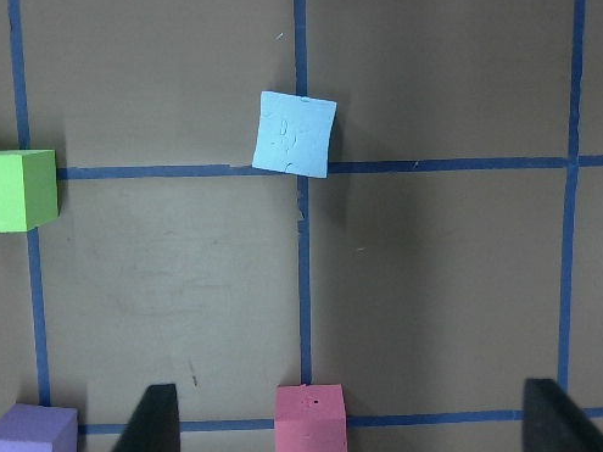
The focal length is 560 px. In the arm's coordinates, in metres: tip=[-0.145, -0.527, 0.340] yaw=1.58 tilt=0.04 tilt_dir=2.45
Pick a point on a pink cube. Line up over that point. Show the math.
Pink cube: pixel (312, 445)
Going straight down, the gripper lands at: (309, 224)
Gap right in the picture ≈ -0.003 m
Gap up in the picture ≈ -0.178 m
Picture right, in the arm's axes = (cos(yaw), sin(yaw)) = (cos(1.58), sin(1.58)) = (-0.009, 1.000)
Picture up, in the arm's axes = (-sin(yaw), cos(yaw)) = (-1.000, -0.009)
Move = gap right × picture right + gap up × picture up = -0.003 × (-0.009, 1.000) + (-0.178) × (-1.000, -0.009) = (0.178, -0.001) m
Target = tip + move = (-0.145, -0.527) + (0.178, -0.001) = (0.033, -0.528) m
Length of the move = √(0.178² + (-0.001)²) = 0.178 m
Already lined up (within 0.02 m)? 0.178 ≥ 0.02, so no
